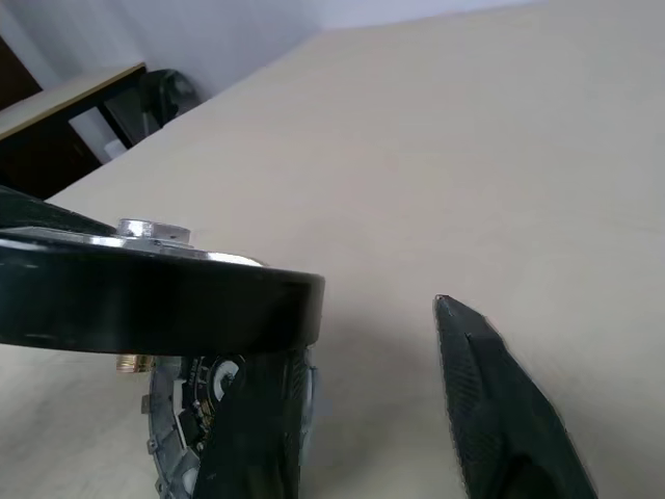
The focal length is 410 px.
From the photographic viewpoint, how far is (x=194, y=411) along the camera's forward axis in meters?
0.123

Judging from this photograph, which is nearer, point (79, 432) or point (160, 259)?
point (160, 259)

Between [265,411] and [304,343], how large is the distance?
0.058 ft

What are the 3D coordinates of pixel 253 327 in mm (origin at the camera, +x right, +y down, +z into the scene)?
(-13, 14, 70)

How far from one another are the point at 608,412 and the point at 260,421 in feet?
0.373

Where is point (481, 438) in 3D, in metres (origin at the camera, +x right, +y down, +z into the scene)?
(0.026, 0.032, 0.069)

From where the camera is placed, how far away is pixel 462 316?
0.088 meters

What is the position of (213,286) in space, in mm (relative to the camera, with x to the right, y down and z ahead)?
(-18, 6, 66)

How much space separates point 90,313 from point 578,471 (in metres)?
0.076

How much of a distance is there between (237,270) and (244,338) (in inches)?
0.45

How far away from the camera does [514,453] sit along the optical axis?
6.0 cm

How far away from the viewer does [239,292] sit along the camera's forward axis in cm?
6.8

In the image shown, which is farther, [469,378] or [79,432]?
[79,432]

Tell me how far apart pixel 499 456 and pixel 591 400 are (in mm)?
86

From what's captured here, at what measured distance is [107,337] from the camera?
6.4 centimetres

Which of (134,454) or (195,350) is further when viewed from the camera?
(134,454)

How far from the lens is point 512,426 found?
63mm

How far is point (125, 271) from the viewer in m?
0.060

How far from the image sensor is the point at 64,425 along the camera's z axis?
0.211 meters

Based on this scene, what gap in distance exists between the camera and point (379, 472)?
124 mm

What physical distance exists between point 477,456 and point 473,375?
0.013m
